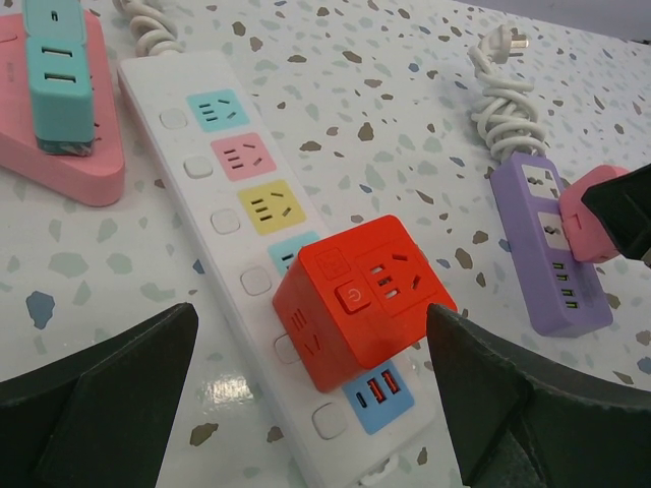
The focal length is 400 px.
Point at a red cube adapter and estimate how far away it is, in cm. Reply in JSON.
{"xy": [356, 292], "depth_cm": 16.9}
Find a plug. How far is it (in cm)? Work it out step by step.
Position in the image: (502, 43)
Edge pixels: (490, 58), (518, 30)
Size in the image = sqrt((518 - 490)**2 + (58 - 30)**2) = 40 px
True size ~ 3.6 cm
Distance = focal length * true size / size in the image = 400 * 3.6 / 40 = 36.0 cm
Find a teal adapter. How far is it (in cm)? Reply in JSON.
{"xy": [55, 22], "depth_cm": 20.9}
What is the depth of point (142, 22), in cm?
29.5
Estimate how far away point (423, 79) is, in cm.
41.7
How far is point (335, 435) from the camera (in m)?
0.20
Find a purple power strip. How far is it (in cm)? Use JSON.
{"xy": [566, 302], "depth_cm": 28.5}
